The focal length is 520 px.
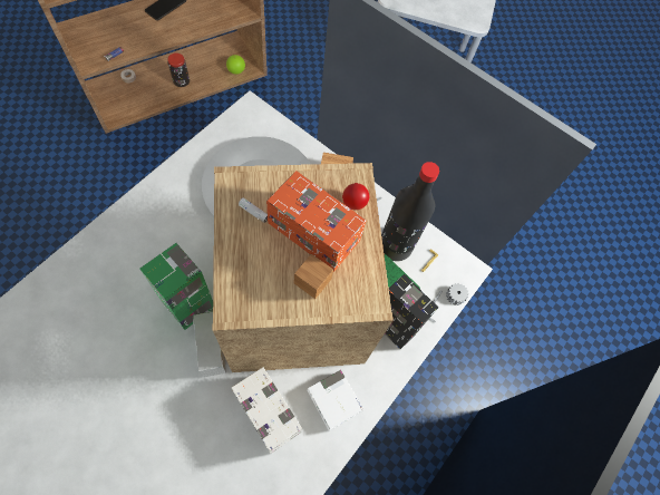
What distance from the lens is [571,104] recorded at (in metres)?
2.475

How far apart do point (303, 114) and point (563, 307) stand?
4.415ft

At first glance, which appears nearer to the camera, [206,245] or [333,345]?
[333,345]

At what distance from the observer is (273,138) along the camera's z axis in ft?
3.987

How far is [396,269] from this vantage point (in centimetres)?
109.5

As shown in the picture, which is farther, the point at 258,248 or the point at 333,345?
the point at 333,345

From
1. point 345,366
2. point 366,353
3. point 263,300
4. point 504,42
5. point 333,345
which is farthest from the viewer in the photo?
point 504,42

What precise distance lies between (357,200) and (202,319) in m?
0.394

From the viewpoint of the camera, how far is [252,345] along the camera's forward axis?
2.713ft

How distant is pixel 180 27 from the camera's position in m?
2.049

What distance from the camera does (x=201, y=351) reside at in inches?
37.72

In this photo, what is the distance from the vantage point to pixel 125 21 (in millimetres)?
2039

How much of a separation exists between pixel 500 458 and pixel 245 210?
0.926 metres

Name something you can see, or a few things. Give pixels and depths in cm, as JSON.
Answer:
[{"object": "box", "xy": [267, 409], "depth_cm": 90.5}, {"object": "battery", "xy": [253, 210], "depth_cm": 80.4}, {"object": "gear", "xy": [457, 294], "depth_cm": 108.4}, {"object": "bottle", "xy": [409, 214], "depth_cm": 95.5}]

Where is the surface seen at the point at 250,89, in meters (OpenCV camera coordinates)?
(-0.358, -0.706, 2.362)

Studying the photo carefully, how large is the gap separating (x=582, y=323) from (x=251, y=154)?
1499 millimetres

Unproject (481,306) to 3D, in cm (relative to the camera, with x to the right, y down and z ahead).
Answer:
(58.1, 22.6, 201.5)

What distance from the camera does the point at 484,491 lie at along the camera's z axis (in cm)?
122.1
